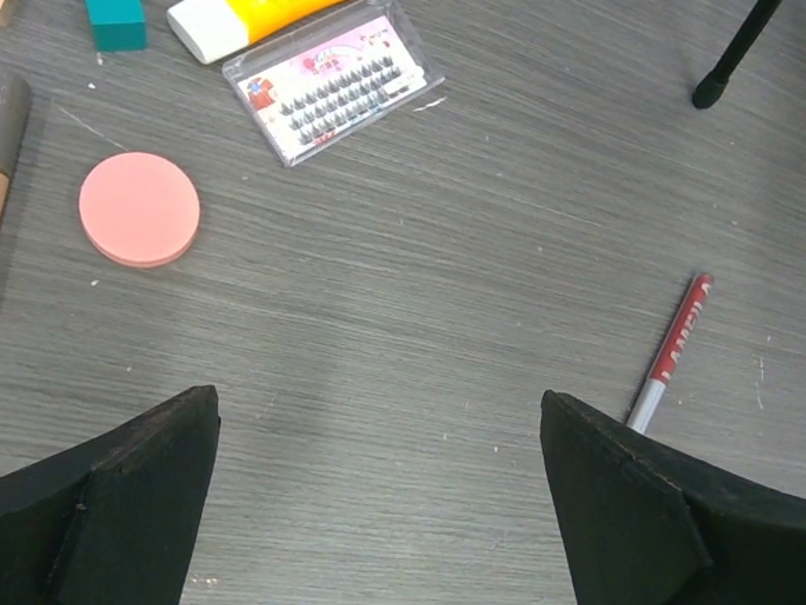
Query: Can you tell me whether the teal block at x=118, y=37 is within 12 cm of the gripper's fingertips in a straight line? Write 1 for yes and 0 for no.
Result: 0
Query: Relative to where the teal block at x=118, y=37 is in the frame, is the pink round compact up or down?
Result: Down
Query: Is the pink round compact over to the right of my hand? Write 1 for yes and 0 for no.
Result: 0
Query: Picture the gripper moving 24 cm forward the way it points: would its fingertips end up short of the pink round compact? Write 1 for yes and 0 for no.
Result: 0
